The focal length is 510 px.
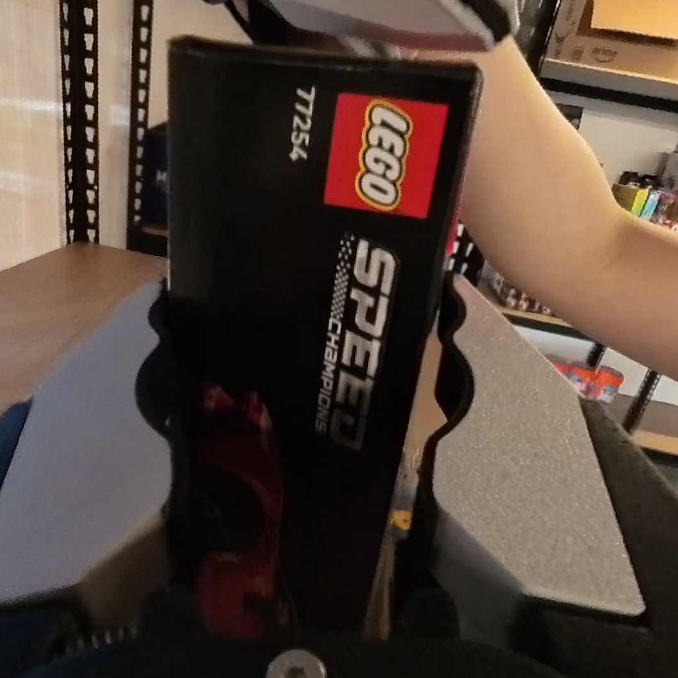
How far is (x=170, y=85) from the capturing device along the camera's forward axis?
9.6 cm

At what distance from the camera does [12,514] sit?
69mm

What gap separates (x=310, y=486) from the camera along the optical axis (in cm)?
11.9

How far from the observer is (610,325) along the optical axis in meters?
0.363

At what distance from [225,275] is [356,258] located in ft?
0.091

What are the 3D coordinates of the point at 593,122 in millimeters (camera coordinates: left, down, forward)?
(-1364, -1177, 2821)

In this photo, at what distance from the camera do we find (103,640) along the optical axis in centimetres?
6.6

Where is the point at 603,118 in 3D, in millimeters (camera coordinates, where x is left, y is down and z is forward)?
(-1414, -1190, 2805)

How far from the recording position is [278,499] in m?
0.121

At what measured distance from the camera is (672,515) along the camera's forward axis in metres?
0.073

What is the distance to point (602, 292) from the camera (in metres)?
0.350

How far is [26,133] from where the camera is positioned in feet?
2.035

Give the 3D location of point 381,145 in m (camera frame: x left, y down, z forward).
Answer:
(-0.007, -0.035, 0.092)

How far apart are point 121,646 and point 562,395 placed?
0.077 meters

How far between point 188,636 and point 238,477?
0.215ft

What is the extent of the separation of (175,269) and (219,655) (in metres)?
0.077
